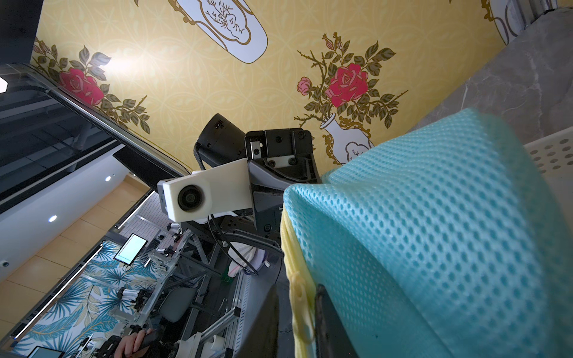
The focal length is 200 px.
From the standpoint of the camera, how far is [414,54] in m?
0.589

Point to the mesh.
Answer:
[434, 232]

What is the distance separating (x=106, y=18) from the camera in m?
0.519

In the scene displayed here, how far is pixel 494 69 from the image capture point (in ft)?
1.748

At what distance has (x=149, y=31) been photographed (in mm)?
536

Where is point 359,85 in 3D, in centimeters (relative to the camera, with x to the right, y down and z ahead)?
(20.8, -27.4, 62.6)

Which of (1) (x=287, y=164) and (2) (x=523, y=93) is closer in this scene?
(1) (x=287, y=164)

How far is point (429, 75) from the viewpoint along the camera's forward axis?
617mm

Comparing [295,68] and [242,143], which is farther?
[295,68]

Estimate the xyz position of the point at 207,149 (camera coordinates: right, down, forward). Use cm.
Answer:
(-10.9, -3.6, 25.6)

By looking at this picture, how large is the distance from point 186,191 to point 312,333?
143mm

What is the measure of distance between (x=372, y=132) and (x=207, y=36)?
0.574m

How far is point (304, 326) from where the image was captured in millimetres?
82

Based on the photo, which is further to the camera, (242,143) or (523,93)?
(523,93)

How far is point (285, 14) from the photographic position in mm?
532

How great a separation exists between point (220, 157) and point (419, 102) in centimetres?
67.3

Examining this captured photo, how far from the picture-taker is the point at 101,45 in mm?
548

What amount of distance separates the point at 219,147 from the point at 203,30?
464 mm
